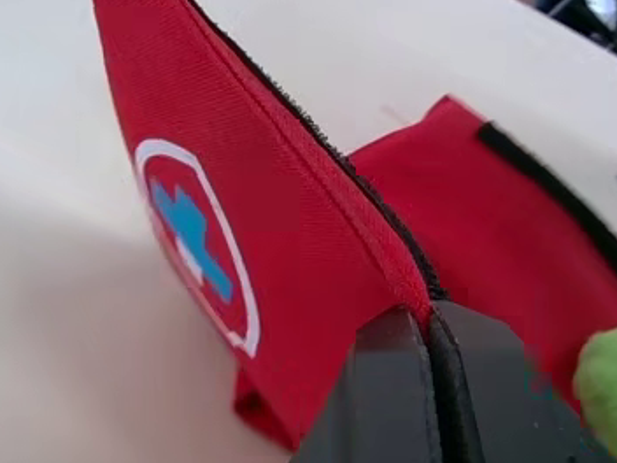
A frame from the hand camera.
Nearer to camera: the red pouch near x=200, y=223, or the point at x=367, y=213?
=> Weighing the red pouch near x=200, y=223 against the point at x=367, y=213 for camera distance, the nearer is the point at x=367, y=213.
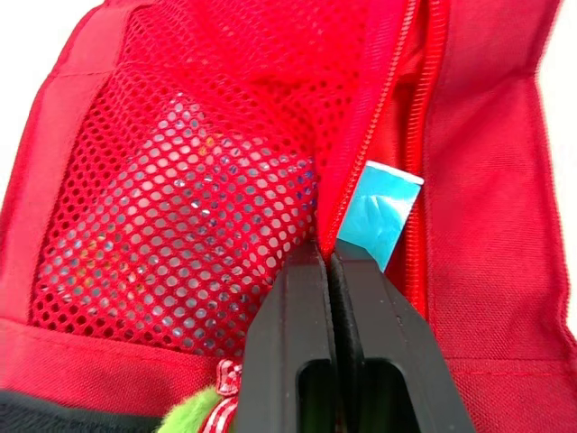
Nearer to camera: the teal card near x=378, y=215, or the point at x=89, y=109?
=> Weighing the teal card near x=378, y=215 against the point at x=89, y=109 for camera distance, the nearer is the teal card near x=378, y=215.
